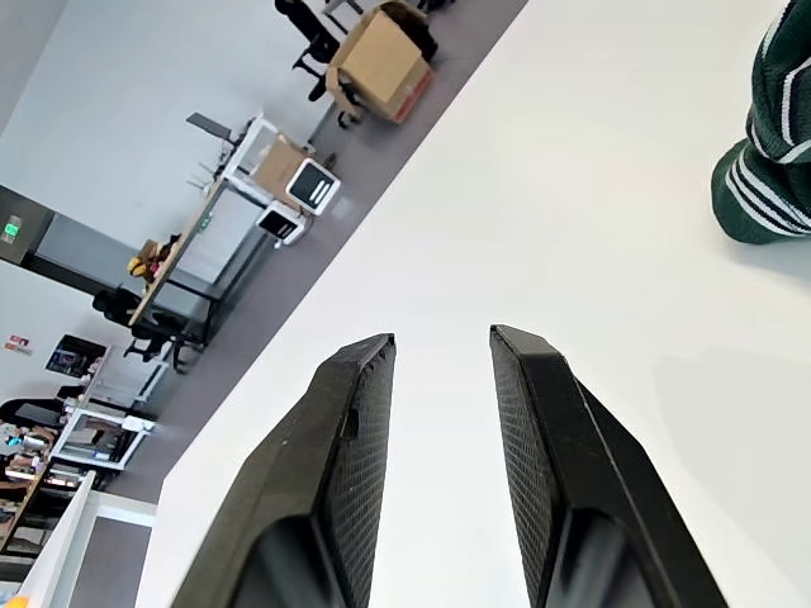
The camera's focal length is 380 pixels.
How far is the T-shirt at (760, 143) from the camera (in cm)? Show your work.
Actual size ≈ 8.2 cm
Edge pixels: (760, 42), (760, 243)
Size in the image = 243 - 42 = 201 px
Depth = focal length × actual size / size in the image = 380 × 8.2 / 201 = 15.5 cm
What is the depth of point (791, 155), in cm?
14.4
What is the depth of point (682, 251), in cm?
20.1
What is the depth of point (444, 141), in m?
0.450
